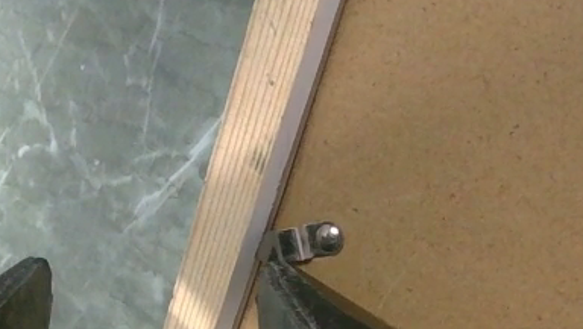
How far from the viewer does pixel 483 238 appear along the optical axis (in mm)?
128

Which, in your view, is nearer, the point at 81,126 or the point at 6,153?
the point at 81,126

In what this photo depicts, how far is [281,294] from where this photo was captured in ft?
0.389

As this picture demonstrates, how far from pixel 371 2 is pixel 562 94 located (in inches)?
1.57

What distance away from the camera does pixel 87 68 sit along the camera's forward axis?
0.663 ft

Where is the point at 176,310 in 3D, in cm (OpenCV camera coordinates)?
(-3.1, 3.9, 17.1)

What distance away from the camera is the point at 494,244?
0.416ft

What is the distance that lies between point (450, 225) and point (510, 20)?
0.038 meters

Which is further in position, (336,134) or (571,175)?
(336,134)

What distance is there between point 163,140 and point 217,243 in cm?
4.2

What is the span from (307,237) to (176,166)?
5.2cm

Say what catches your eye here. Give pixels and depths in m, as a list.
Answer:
- small metal clip (310, 240): 0.149 m

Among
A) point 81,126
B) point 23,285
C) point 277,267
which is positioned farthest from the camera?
point 81,126

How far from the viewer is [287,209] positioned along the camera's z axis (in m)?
0.153

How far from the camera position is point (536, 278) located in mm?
123

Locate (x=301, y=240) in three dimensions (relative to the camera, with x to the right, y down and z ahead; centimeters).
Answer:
(0.2, 1.7, 15.0)

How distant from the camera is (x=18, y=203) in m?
0.232

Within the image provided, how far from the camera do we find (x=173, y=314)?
6.75 inches
